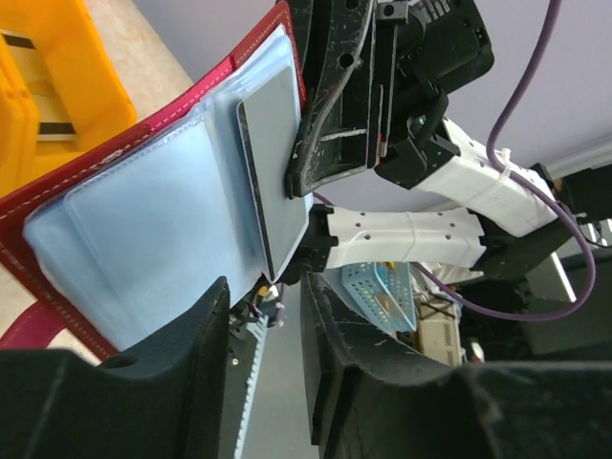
Q1. how much to nudge the hand left or right for the card holder at column 152, row 229
A1. Left 4.3 cm

Q2. How far forward of the tool tip is the card holder at column 152, row 229, along the tool axis?
A2. Approx. 1.5 cm

